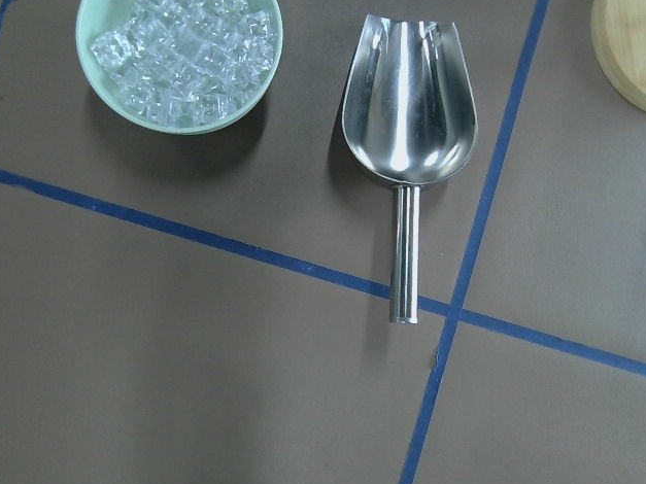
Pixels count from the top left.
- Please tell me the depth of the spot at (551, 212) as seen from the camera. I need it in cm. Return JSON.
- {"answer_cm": 38.2}
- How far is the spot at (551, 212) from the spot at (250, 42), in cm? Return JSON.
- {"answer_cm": 26.6}
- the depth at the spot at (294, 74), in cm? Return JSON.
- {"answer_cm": 37.6}
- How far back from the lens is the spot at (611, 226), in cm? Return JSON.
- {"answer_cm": 38.5}
